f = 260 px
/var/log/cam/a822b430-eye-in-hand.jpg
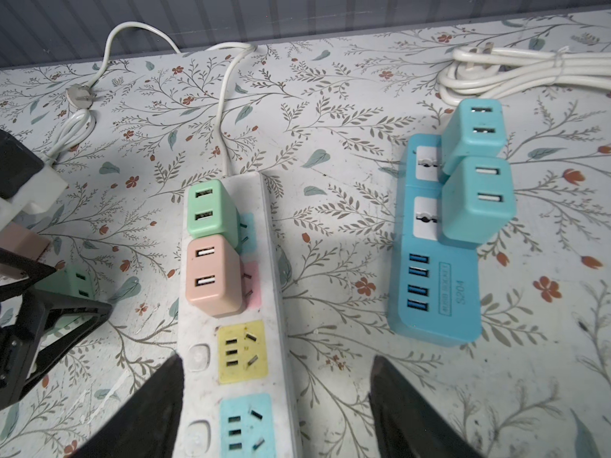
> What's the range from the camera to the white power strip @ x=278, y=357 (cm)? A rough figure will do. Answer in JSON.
{"estimate_cm": 17}
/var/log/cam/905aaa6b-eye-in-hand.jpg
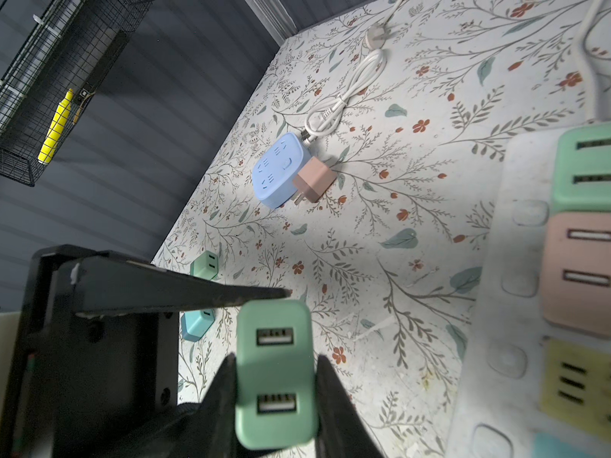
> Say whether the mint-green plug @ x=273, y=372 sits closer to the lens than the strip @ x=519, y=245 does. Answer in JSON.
{"estimate": true}
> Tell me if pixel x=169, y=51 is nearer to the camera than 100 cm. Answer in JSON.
{"estimate": true}
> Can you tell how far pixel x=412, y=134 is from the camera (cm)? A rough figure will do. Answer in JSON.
{"estimate_cm": 29}
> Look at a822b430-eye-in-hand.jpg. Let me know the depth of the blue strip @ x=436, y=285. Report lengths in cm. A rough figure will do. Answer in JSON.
{"estimate_cm": 19}
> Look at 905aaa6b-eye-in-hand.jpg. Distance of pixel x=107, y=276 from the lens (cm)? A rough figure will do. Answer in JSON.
{"estimate_cm": 9}
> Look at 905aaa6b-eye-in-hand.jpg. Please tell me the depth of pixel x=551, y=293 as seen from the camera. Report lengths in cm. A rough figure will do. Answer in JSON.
{"estimate_cm": 12}
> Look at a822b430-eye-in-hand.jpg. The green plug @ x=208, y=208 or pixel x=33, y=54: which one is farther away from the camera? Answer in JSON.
{"estimate": "pixel x=33, y=54"}
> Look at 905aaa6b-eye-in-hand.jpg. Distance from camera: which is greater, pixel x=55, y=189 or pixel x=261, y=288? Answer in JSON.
{"estimate": "pixel x=55, y=189"}
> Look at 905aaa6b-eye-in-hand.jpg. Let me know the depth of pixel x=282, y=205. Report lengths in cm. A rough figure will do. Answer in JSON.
{"estimate_cm": 39}
